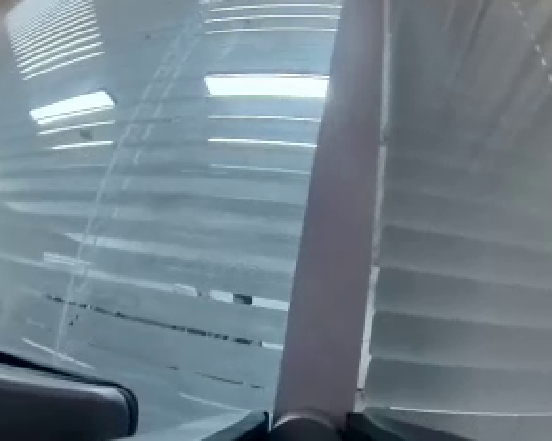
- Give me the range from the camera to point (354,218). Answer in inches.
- Approximately 4.4 inches.
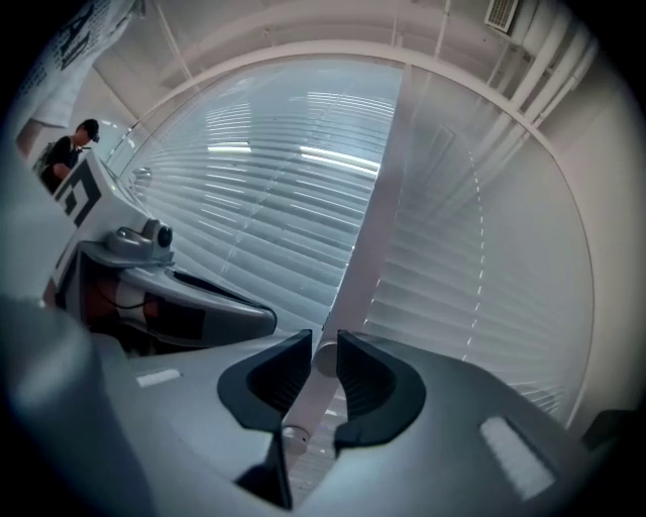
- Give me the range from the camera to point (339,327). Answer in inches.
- Approximately 5.3 inches.
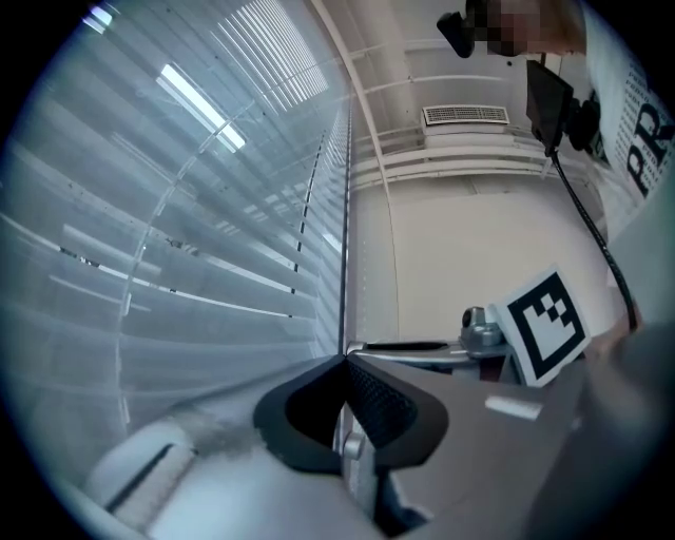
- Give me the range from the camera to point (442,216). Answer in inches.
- Approximately 65.7 inches.
